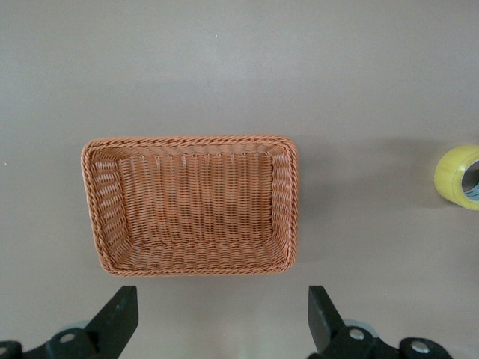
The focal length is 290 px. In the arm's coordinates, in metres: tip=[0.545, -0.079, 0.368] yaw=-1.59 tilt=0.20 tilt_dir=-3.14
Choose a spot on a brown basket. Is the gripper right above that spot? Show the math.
Brown basket: at (205, 206)
Spot straight below the gripper: (234, 159)
Gap right in the image ≈ -0.055 m
Gap up in the image ≈ -0.085 m
Image right, in the arm's axes = (cos(yaw), sin(yaw)) = (cos(-1.59), sin(-1.59)) = (-0.019, -1.000)
Image up, in the arm's axes = (-sin(yaw), cos(yaw)) = (1.000, -0.019)
Move = gap right × image right + gap up × image up = -0.055 × (-0.019, -1.000) + (-0.085) × (1.000, -0.019) = (-0.084, 0.057) m
Goal = tip + move = (0.545, -0.079) + (-0.084, 0.057) = (0.461, -0.022) m
Length of the move = √((-0.084)² + 0.057²) = 0.102 m
Lined up (within 0.02 m)? 0.102 ≥ 0.02, so no
